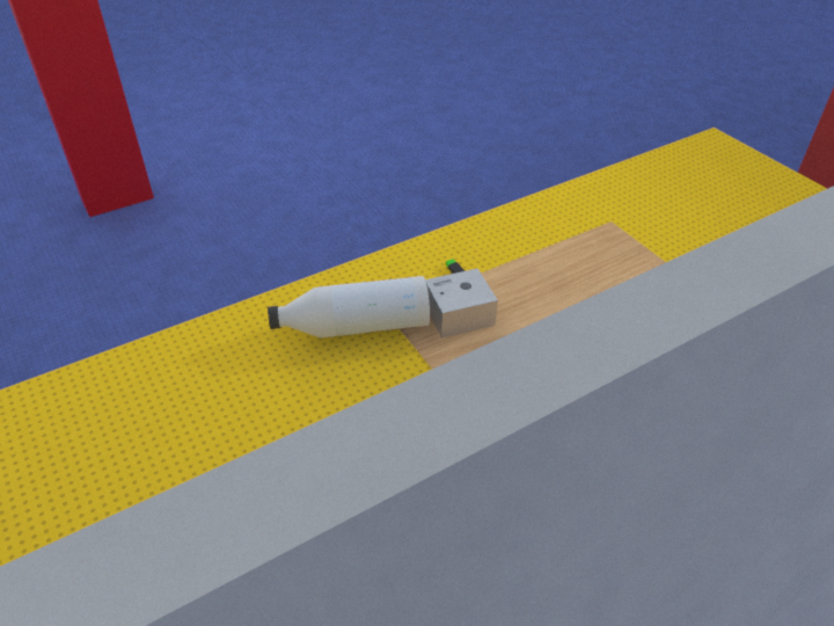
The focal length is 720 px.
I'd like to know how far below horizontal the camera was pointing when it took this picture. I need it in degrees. 43
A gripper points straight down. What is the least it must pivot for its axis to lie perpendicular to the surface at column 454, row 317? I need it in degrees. 89
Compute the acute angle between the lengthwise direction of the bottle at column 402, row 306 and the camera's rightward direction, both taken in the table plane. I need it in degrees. 10
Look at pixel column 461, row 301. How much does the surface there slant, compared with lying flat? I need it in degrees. 2
